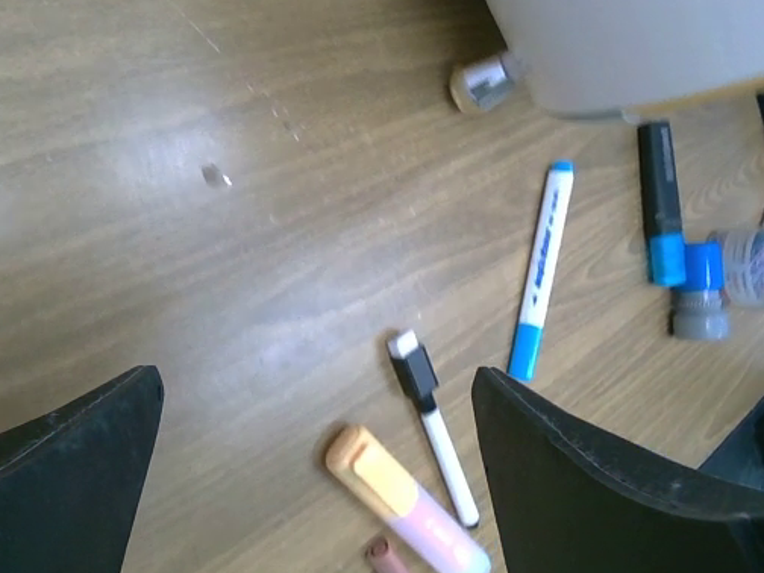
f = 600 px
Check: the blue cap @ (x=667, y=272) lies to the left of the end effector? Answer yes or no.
no
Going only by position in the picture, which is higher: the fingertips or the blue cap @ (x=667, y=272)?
the blue cap @ (x=667, y=272)
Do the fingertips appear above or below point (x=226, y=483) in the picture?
above
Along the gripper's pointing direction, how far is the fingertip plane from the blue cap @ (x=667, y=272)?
0.180 m
